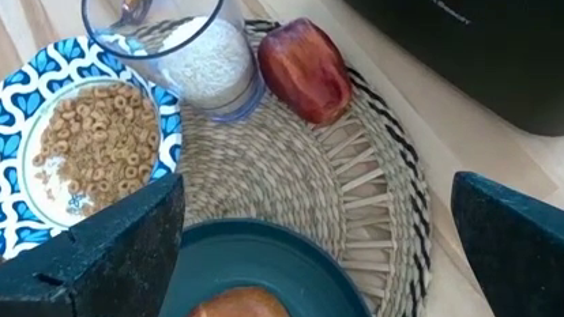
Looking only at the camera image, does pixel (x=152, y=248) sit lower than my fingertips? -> yes
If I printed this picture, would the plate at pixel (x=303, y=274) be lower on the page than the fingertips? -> yes
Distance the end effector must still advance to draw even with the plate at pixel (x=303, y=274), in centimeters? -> 15.9 cm
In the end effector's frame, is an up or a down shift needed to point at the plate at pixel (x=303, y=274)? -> down
